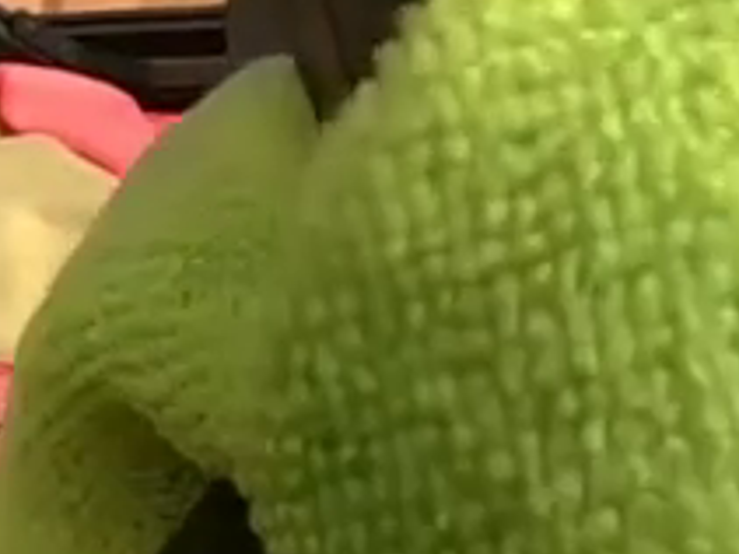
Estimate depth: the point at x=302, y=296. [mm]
70 mm
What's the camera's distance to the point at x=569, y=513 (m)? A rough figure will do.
0.06 m
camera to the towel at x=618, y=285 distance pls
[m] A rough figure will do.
0.06 m
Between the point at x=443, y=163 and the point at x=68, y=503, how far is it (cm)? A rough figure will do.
5 cm
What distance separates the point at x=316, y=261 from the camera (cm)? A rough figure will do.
7 cm
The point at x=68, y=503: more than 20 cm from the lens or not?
no
